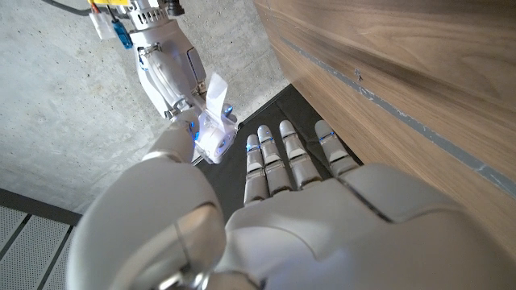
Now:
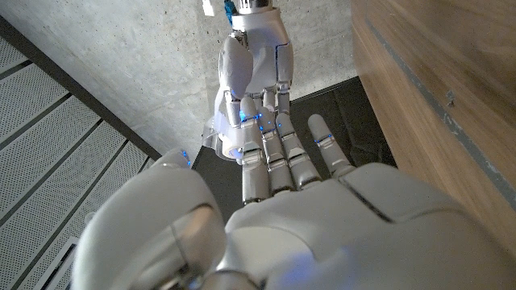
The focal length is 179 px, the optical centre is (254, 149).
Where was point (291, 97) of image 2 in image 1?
[241, 119]
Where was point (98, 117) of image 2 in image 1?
[23, 214]
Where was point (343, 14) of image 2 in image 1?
[261, 38]
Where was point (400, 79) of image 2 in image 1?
[320, 73]
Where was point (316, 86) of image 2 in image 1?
[260, 102]
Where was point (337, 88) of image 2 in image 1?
[277, 98]
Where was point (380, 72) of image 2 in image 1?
[305, 73]
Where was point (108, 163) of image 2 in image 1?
[50, 265]
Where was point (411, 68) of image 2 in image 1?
[325, 62]
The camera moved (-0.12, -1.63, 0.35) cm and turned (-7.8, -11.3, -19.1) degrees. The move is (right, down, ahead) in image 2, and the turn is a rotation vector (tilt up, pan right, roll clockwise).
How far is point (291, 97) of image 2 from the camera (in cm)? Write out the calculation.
In image 1: (241, 119)
Lens distortion: small
With the camera's turn undone = (241, 119) rotated by (7.8, 11.3, 19.1) degrees = (291, 96)
Shift in y = 96 - 97 = -1 px, too small to triangulate
Estimated depth ≈ 98.4 cm
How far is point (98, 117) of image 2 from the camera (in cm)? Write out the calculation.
In image 1: (23, 214)
Lens distortion: small
With the camera's turn undone = (23, 214) rotated by (7.8, 11.3, 19.1) degrees = (97, 121)
Shift in y = 121 - 117 = 4 px, too small to triangulate
Estimated depth ≈ 120.6 cm
